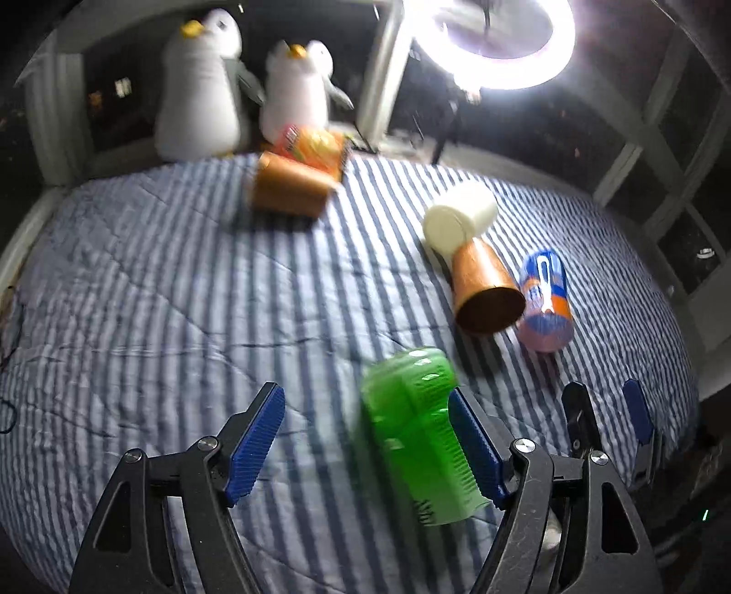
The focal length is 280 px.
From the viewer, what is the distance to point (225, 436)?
69 millimetres

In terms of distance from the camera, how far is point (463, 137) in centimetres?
58.2

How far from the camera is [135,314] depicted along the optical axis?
22.1 cm

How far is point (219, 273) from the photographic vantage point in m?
0.272

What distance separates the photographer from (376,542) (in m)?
0.165

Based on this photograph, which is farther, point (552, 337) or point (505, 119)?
point (505, 119)

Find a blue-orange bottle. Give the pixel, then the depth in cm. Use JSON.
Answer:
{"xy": [546, 299], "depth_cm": 27.0}

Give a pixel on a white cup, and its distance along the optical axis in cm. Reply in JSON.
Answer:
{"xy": [459, 213], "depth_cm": 30.5}

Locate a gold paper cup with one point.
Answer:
[487, 293]

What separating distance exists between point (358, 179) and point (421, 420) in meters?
0.387

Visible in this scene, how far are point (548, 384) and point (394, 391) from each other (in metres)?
0.236

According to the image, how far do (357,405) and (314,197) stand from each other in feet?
0.770

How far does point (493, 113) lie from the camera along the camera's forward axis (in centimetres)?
52.5

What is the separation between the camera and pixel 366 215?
0.370m

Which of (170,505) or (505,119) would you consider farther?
(505,119)

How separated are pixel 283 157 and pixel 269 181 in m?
0.059

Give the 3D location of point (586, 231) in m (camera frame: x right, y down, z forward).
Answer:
(0.561, -0.206, 0.535)

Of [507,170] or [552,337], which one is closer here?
[552,337]

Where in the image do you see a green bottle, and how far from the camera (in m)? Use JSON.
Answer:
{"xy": [421, 434], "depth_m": 0.151}

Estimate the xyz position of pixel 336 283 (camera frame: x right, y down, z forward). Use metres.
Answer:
(-0.032, -0.030, 0.295)

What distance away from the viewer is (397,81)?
420 mm
